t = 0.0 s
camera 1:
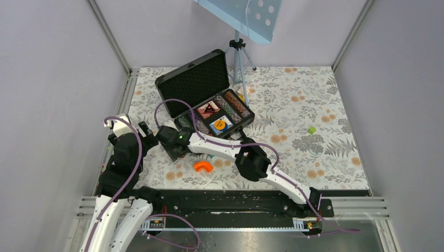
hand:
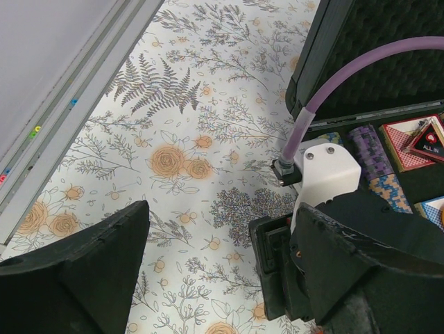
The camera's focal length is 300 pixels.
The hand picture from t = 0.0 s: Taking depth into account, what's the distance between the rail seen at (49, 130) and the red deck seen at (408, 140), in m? 0.48
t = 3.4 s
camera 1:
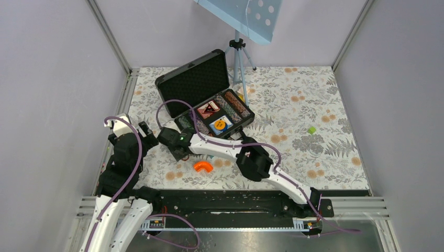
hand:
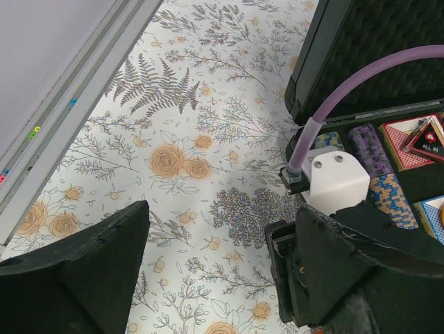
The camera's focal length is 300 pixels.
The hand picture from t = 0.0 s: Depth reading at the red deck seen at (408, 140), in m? 0.38
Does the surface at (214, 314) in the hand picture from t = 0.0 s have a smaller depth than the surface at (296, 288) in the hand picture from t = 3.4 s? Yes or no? no
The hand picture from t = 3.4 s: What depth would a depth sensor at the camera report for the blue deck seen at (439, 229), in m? 0.34
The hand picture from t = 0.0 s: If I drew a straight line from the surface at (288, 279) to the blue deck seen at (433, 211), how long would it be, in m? 0.23
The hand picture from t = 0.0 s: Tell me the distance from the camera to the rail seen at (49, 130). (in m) 0.40
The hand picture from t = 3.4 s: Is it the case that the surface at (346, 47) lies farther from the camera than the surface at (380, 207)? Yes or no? no
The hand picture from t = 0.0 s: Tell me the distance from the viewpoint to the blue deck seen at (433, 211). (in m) 0.35
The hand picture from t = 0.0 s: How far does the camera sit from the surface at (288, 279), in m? 0.25
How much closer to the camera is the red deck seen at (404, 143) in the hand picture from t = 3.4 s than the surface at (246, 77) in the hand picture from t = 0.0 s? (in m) 0.07
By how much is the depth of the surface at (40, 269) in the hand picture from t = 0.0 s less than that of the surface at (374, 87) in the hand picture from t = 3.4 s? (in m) 0.31
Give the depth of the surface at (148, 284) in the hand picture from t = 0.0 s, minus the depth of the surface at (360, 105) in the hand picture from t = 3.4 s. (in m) -0.05
